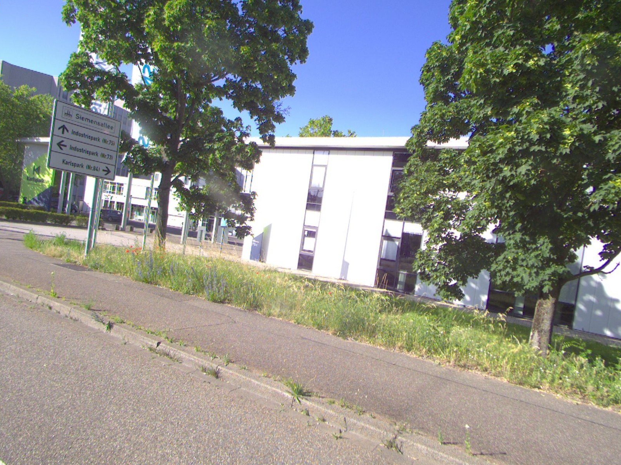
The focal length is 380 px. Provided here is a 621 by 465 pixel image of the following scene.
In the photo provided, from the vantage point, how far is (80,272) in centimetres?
921

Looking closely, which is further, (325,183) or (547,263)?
(325,183)

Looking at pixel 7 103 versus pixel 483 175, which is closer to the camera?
pixel 483 175

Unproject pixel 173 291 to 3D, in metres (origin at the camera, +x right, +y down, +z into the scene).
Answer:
(-3.04, 1.26, 8.47)

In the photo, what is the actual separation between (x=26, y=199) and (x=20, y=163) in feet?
20.3

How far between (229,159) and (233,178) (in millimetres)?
2654

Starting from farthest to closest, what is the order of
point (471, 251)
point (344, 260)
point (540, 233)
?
point (344, 260) > point (471, 251) > point (540, 233)

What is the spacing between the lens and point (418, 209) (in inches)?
354

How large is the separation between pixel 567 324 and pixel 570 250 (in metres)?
12.0

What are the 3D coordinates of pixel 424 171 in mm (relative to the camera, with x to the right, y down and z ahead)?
(2971, -1516, 9998)

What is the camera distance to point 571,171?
22.9 feet

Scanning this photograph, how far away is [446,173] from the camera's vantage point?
10197 millimetres

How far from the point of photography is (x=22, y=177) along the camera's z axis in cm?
4615

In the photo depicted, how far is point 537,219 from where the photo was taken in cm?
605

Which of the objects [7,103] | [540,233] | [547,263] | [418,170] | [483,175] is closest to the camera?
[483,175]

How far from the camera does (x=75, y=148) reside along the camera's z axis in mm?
10786

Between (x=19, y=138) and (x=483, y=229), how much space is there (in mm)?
55301

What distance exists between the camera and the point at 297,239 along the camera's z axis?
82.2 feet

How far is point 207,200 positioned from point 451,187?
935 centimetres

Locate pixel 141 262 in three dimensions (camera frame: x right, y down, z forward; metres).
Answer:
(-4.09, 0.71, 9.23)

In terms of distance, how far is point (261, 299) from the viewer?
7733 mm

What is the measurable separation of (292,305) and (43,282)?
4.85 m

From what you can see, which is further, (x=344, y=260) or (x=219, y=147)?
(x=344, y=260)
